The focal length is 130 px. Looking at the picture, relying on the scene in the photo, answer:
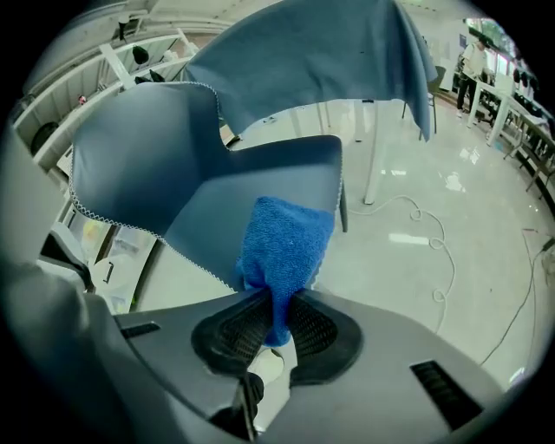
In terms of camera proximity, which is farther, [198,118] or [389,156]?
[389,156]

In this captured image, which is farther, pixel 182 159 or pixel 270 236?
pixel 182 159

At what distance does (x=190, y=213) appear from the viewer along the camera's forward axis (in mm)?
300

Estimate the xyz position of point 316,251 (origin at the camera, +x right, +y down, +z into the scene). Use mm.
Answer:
(32, 25, 110)

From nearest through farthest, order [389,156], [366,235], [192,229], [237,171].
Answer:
[192,229], [237,171], [366,235], [389,156]

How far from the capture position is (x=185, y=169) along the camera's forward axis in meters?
0.316

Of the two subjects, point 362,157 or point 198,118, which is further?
point 362,157

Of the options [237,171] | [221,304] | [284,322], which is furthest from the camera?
[237,171]

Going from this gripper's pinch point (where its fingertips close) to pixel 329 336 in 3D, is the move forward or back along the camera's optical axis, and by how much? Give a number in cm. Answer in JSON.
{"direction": "back", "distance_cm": 5.1}

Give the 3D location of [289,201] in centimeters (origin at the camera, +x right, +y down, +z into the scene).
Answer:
(1.5, -3.4, 21.0)

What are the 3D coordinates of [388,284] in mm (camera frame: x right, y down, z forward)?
(426, 245, 400)

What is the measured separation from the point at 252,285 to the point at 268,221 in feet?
0.200

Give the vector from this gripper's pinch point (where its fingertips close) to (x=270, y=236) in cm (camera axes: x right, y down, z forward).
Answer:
(-0.1, -4.1, 0.6)

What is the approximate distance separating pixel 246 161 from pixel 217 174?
10.5 centimetres

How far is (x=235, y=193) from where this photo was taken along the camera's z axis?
275 millimetres

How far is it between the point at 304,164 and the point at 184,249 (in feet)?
1.017

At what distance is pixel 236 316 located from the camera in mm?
60

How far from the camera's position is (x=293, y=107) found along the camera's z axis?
33.7 centimetres

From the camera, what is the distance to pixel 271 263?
0.105m

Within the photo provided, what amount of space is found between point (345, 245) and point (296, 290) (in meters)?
0.535

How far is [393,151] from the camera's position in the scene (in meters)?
0.744

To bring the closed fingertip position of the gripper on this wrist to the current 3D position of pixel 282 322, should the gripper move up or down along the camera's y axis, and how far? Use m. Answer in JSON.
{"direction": "down", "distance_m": 0.033}

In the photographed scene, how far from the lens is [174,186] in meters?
0.299

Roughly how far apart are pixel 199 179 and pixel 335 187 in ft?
1.258

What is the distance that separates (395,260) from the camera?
43.3 cm

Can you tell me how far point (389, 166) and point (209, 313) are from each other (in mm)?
1091

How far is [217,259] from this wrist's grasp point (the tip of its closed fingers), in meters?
0.132
